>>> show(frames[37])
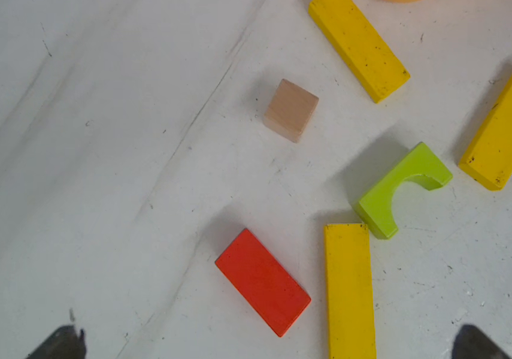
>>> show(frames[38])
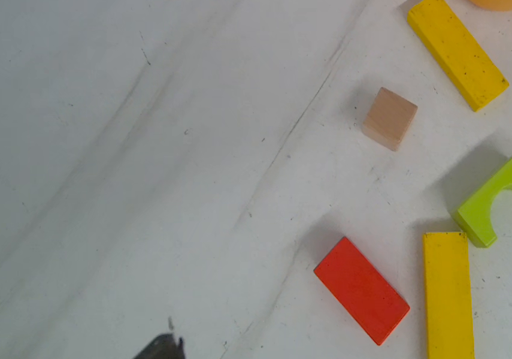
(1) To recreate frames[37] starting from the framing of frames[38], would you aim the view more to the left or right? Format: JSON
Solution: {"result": "right"}
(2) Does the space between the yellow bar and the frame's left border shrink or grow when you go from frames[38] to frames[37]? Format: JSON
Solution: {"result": "shrink"}
